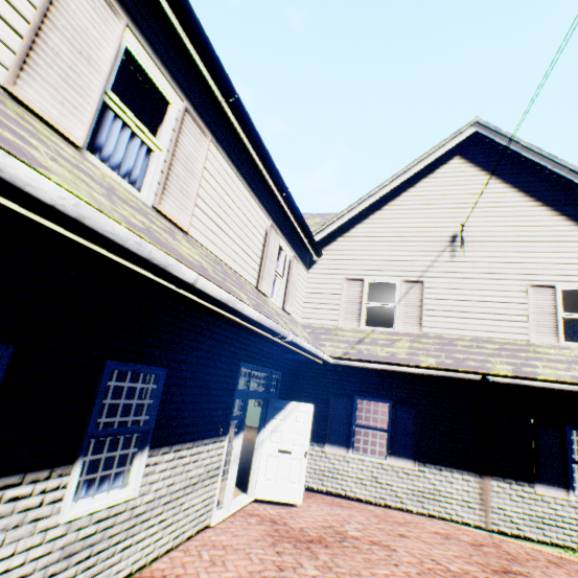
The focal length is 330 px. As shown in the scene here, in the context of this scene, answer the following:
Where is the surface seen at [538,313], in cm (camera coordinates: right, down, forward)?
(656, 63, 853)

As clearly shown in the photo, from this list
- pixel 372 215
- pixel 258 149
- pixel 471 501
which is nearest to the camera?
pixel 258 149

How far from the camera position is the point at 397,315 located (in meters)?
9.66

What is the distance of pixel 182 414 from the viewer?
5.09 metres

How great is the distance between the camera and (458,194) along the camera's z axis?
10.2 meters

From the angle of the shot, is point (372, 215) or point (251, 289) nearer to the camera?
point (251, 289)

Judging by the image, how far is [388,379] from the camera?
9.19 meters

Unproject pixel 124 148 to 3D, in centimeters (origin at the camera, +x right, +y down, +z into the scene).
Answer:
(-208, -178, 438)

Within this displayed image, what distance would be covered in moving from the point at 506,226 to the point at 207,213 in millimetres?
8601

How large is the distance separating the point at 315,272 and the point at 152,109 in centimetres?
693

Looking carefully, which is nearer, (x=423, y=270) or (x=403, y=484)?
(x=403, y=484)

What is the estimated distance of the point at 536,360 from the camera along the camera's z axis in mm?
7671

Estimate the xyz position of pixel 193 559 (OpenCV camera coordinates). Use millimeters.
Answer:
(-1397, 3991, 4879)

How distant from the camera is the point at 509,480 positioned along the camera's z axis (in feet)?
25.1

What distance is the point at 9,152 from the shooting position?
171 cm

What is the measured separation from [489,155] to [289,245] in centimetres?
702

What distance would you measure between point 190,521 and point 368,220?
918 cm

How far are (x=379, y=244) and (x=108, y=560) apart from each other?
949 cm

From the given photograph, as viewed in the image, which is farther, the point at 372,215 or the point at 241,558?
the point at 372,215

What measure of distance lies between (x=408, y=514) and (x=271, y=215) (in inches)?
315

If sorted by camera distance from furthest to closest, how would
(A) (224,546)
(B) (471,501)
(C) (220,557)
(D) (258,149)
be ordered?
(B) (471,501)
(D) (258,149)
(A) (224,546)
(C) (220,557)

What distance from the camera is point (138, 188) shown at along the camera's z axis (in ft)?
15.4

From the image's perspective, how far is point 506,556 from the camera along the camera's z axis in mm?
6136
